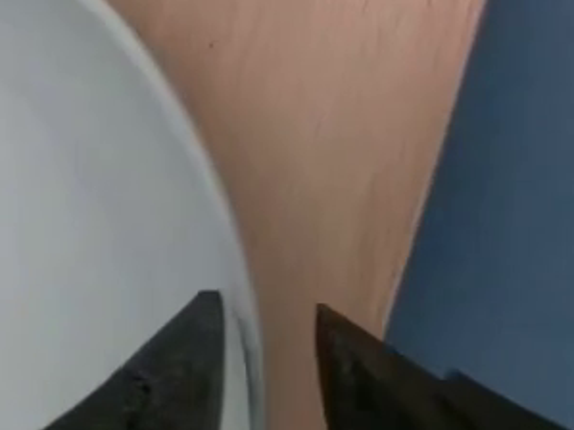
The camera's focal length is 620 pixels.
<question>Find the real distance, not the image one, between the spot at pixel (567, 342) and the spot at pixel (509, 148).
(A) 88 mm
(B) 45 mm</question>
<answer>B</answer>
<question>how far apart the spot at pixel (273, 35) and the spot at pixel (548, 319)
(A) 45 mm
(B) 89 mm</question>
<answer>B</answer>
<question>Give me the depth of the spot at pixel (273, 35).
(A) 116 mm
(B) 81 mm</question>
<answer>A</answer>
<question>distance camera the spot at pixel (557, 411)
(A) 87 mm
(B) 151 mm
(C) 29 mm
(D) 50 mm</question>
<answer>B</answer>
<question>Between the spot at pixel (319, 344) and the spot at pixel (548, 319), what's closest to the camera?
(A) the spot at pixel (548, 319)
(B) the spot at pixel (319, 344)</question>
<answer>B</answer>
